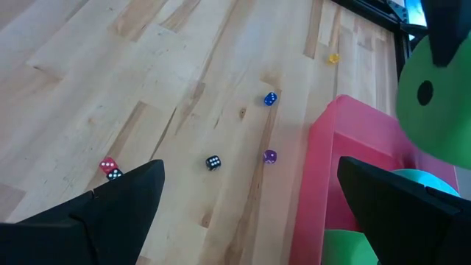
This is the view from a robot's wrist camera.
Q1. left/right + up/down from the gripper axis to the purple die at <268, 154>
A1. 1.3in right and 3.0in down

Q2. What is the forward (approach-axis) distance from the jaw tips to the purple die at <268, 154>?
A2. 7.1in

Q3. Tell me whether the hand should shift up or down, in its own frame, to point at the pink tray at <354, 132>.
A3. down

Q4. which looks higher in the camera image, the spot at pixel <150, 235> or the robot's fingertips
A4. the robot's fingertips

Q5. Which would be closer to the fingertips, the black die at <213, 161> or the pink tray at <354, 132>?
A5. the black die

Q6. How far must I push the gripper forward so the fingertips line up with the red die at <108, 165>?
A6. 4.9in

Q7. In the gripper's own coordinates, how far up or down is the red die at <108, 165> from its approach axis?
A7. 2.5in down

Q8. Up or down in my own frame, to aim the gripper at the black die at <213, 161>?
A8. down

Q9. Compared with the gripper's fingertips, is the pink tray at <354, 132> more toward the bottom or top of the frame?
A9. top

